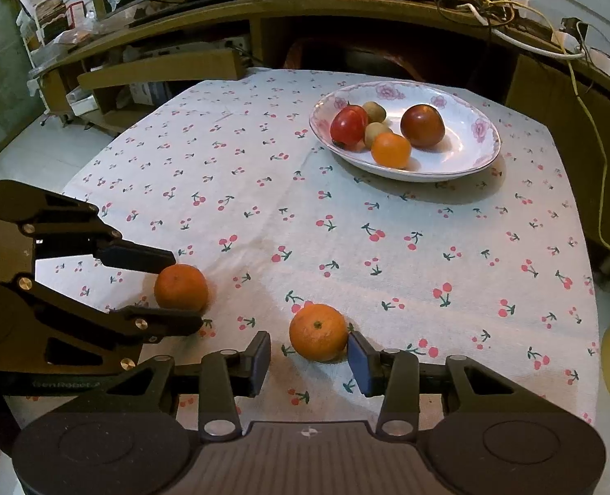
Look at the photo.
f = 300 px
Which is closest to the camera between the spot at (199, 144) and the spot at (339, 405)? The spot at (339, 405) is in front.
Which lies at the greater depth: the spot at (266, 347) or the spot at (484, 224)? It's the spot at (484, 224).
how about the spot at (195, 405), is it farther than 9.6 centimetres from the camera
(yes/no) Yes
The spot at (191, 35) — depth, in cm? Around 48.9 centimetres.
Give me the direct distance from the spot at (319, 299) to the spot at (199, 144). (in cm) Around 23.6 centimetres.
What is the depth value of the spot at (319, 299), in cm? It's about 18.3 centimetres away.
What's the straight distance from the spot at (266, 347) over to the spot at (484, 224), in cm? Close to 18.6 centimetres.
